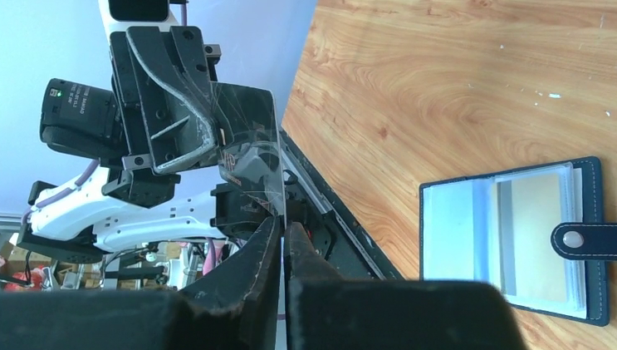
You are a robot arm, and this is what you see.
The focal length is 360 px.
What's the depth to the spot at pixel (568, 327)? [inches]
9.2 in
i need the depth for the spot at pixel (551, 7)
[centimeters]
27.5 cm
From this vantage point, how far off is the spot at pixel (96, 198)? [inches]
15.8 in
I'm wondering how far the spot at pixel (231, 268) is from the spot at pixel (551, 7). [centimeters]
31.3 cm
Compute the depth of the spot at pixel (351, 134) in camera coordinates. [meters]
0.508 m
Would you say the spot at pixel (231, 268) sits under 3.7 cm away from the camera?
No
